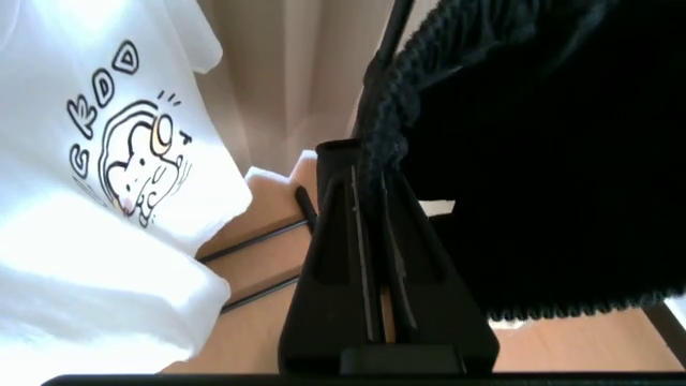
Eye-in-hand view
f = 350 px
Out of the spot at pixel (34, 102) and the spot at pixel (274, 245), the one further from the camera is the spot at pixel (274, 245).
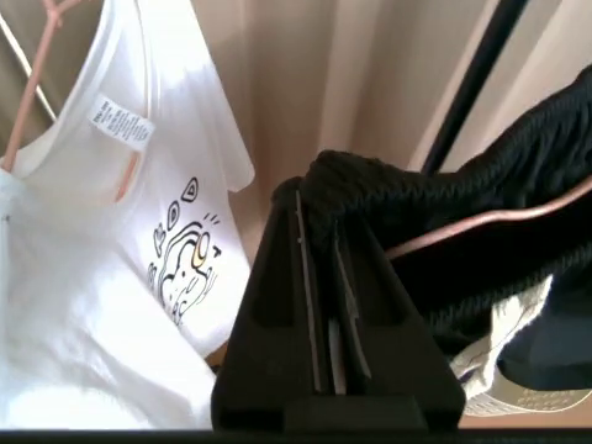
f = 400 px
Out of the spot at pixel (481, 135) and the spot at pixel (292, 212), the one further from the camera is the spot at pixel (481, 135).
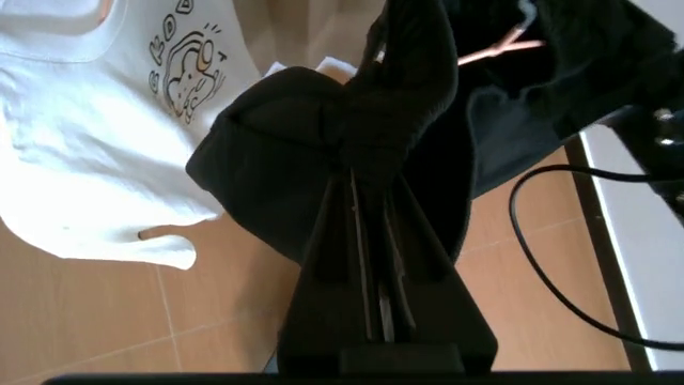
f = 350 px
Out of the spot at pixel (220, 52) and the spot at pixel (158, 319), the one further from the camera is the spot at pixel (158, 319).
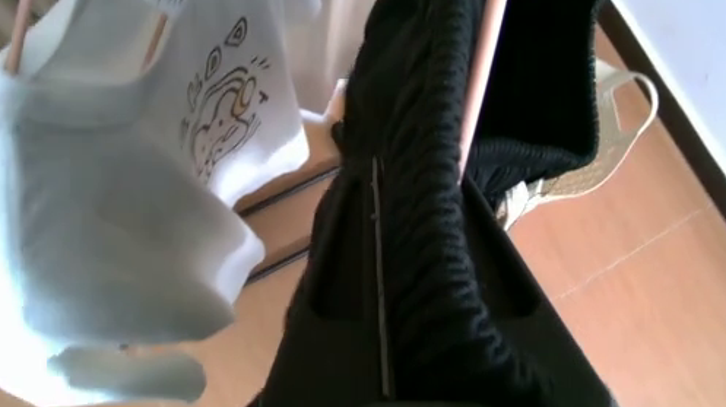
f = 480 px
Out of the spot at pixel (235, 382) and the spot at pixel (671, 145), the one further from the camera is the spot at pixel (671, 145).
